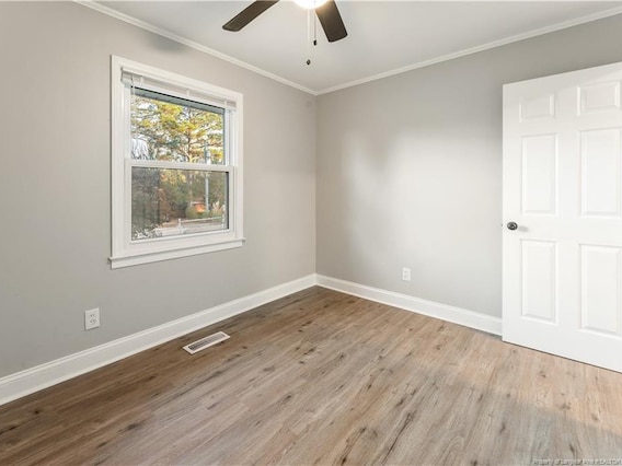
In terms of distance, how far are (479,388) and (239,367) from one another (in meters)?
1.57

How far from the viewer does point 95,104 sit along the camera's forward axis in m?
2.13

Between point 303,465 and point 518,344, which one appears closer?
point 303,465

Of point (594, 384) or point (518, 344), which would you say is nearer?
point (594, 384)

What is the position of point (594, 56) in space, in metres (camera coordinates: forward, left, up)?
(2.34, -2.00, 1.25)

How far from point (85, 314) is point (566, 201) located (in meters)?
3.48

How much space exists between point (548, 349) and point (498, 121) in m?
1.84

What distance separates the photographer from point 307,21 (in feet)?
7.68

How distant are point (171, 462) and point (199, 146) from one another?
2340 millimetres

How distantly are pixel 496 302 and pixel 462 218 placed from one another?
0.79 m

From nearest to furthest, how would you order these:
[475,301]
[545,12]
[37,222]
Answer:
[37,222] → [545,12] → [475,301]

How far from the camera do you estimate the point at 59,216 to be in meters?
2.00

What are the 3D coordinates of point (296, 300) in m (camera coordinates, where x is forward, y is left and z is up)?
(3.59, 0.17, -0.76)

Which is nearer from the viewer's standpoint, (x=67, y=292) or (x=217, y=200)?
(x=67, y=292)

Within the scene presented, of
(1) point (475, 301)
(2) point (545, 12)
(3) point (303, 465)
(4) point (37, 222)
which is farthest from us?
(1) point (475, 301)

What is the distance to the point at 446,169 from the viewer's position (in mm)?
3048

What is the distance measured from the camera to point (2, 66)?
1.75 m

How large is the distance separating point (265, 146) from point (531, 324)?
9.38 feet

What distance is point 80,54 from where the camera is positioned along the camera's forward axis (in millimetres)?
2042

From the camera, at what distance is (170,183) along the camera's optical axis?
2623mm

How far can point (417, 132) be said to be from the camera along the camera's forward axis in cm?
320

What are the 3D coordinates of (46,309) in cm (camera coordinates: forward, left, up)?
(197, 168, -48)

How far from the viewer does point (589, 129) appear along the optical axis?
89.1 inches
